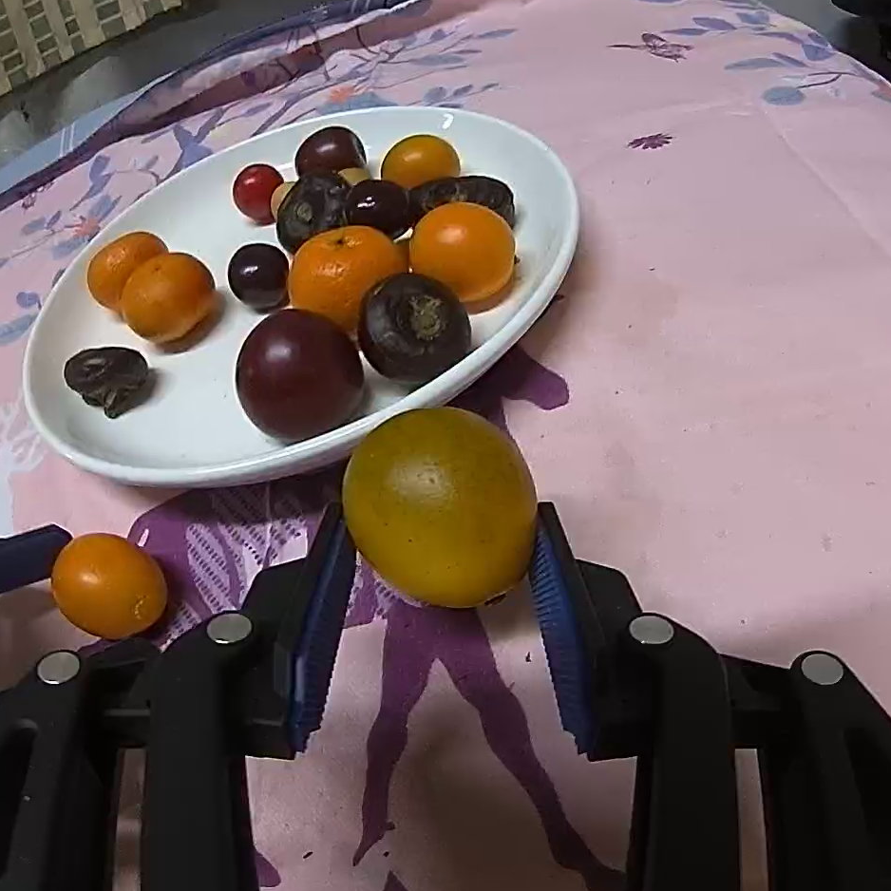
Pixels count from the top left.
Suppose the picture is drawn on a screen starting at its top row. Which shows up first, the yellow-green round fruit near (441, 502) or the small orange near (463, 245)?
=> the small orange
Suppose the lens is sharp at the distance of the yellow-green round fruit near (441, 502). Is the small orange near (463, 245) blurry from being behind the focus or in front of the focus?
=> behind the focus
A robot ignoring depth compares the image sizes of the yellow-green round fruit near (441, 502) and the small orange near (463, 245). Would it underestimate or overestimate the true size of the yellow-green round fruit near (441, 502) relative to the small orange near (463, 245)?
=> overestimate
